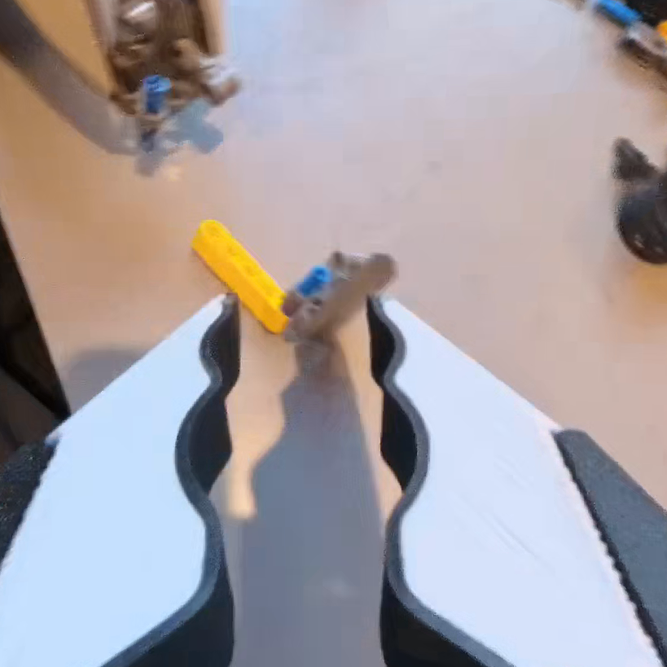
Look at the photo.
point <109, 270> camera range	197 mm
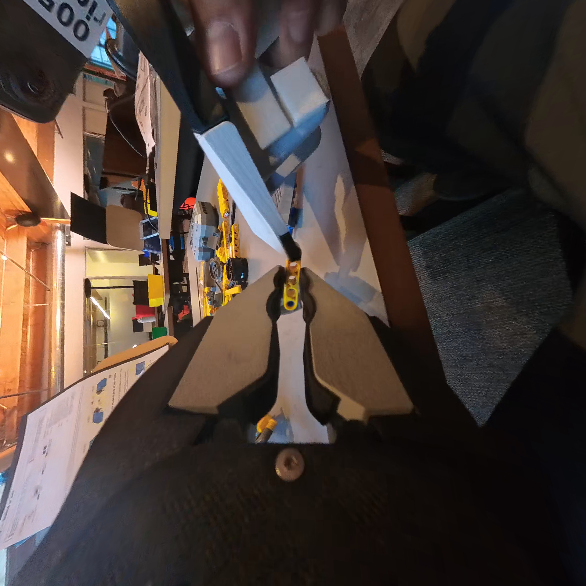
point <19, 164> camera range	4154 mm
